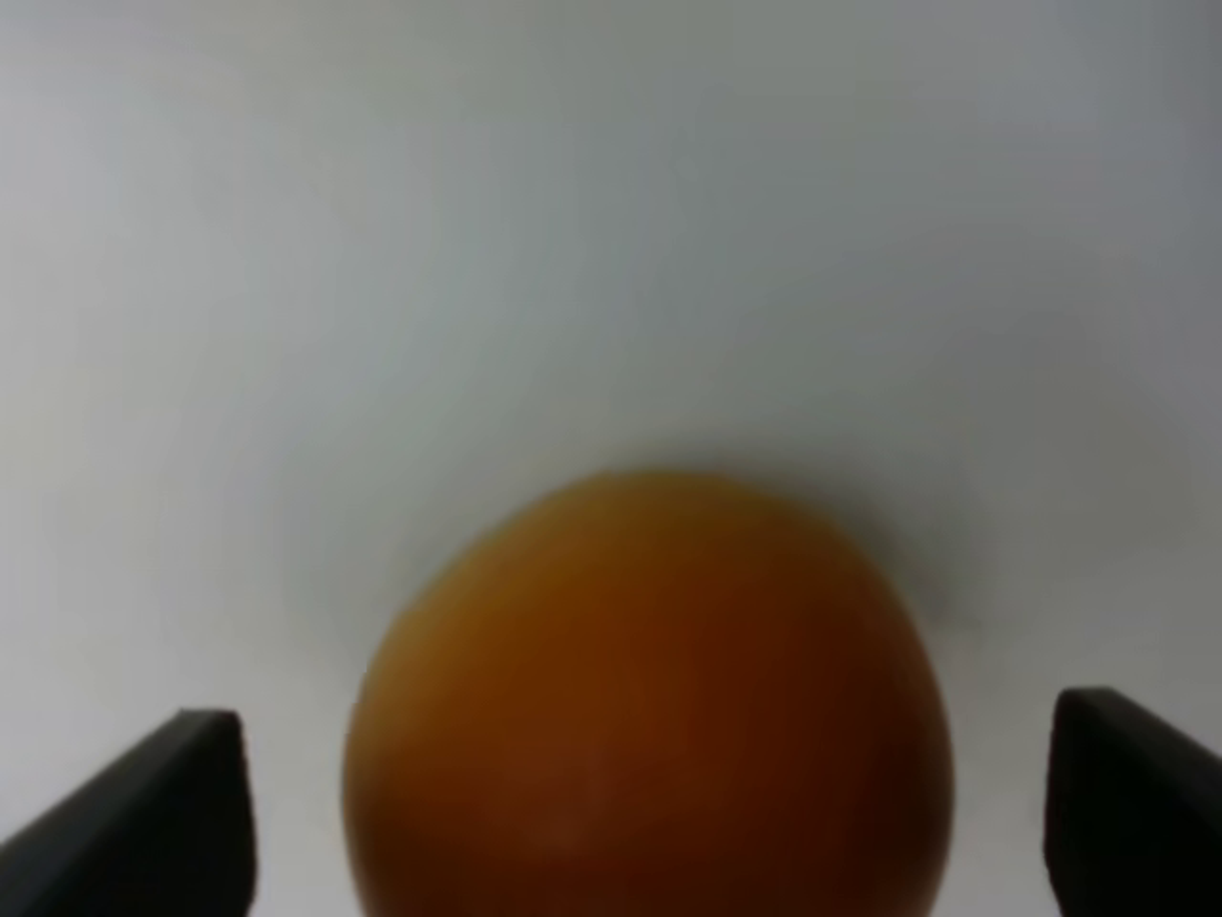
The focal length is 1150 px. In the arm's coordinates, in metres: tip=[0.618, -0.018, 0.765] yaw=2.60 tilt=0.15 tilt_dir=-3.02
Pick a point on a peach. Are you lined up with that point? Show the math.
Peach: pixel (650, 709)
Spot straight below the gripper: (653, 761)
Error right in the image ≈ -0.003 m
Error up in the image ≈ 0.012 m
Image right, in the arm's axes = (cos(yaw), sin(yaw)) = (cos(2.60), sin(2.60)) = (-0.857, 0.516)
Image up, in the arm's axes = (-sin(yaw), cos(yaw)) = (-0.516, -0.857)
Move = error right × image right + error up × image up = -0.003 × (-0.857, 0.516) + 0.012 × (-0.516, -0.857) = (-0.004, -0.012) m
Goal = tip + move = (0.618, -0.018) + (-0.004, -0.012) = (0.614, -0.030) m
Distance to move = √((-0.004)² + (-0.012)²) = 0.013 m
Lined up (within 0.02 m)? 0.013 < 0.02, so yes
